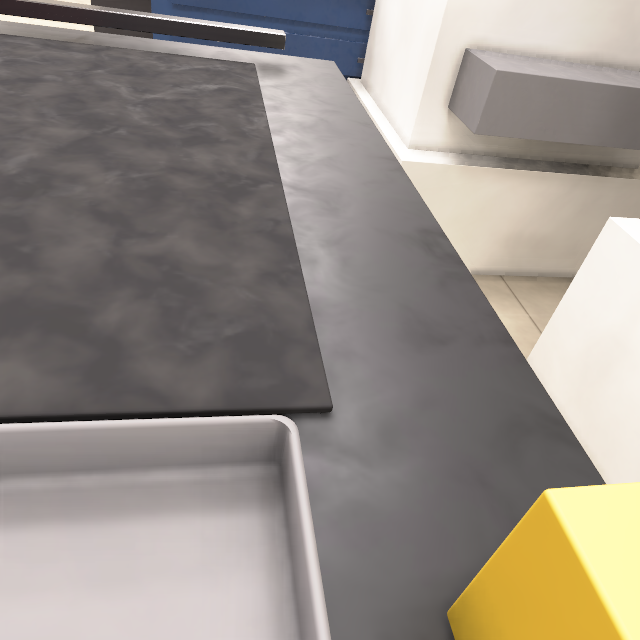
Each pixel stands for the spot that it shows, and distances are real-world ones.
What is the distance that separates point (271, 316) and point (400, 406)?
0.344 ft

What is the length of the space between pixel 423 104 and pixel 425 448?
5.251 feet

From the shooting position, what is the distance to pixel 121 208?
1.373 ft

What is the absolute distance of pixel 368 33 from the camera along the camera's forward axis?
2.222 m

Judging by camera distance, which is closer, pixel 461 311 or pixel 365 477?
pixel 365 477

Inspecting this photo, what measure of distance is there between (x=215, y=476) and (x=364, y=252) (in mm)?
247

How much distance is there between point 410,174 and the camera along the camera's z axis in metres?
1.705

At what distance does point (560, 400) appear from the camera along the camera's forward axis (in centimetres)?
149.7

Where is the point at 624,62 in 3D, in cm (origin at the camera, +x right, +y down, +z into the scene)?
(100.5, -85.0, 167.1)

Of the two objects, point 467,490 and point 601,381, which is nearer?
point 467,490

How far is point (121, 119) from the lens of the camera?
55.8 cm

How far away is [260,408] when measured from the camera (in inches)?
11.12

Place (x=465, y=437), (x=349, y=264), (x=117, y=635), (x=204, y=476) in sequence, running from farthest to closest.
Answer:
(x=349, y=264) > (x=465, y=437) > (x=204, y=476) > (x=117, y=635)

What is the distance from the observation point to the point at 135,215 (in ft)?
1.356

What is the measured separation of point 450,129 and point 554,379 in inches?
35.16

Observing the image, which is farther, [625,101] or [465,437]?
[625,101]

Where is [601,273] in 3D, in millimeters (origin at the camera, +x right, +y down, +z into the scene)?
(748, -124, 1345)

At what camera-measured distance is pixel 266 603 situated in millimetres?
208

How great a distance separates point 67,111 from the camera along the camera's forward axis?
0.552m

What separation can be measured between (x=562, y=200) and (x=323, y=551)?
1950mm

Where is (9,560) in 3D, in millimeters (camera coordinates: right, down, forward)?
(-126, 98, 206)

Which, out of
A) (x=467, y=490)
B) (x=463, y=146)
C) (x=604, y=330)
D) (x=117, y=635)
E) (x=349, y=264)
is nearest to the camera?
(x=117, y=635)

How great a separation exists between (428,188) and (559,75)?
19.57 inches
